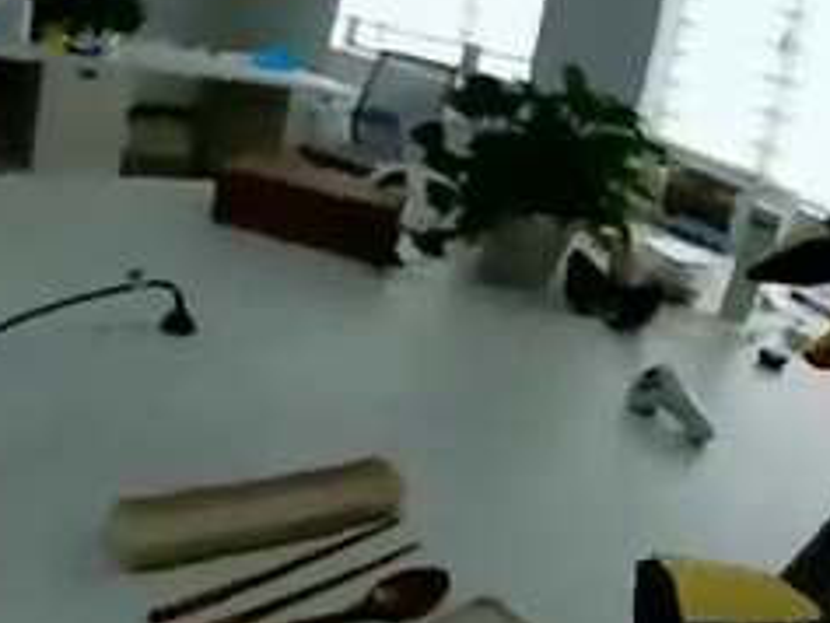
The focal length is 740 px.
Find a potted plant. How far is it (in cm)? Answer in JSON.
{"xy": [548, 169], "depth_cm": 120.4}
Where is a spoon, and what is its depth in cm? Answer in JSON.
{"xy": [400, 593], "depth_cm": 47.5}
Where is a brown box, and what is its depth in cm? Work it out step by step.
Position in the image: (299, 204)
Endpoints: (219, 181), (398, 231)
Apparent size = √((398 - 219)² + (231 - 181)²) = 186 px
True size ≈ 30.5 cm
Distance = focal length · true size / apparent size = 740 · 30.5 / 186 = 121.3 cm
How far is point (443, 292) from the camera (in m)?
1.09
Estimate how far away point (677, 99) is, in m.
2.87
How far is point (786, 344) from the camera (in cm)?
116.0
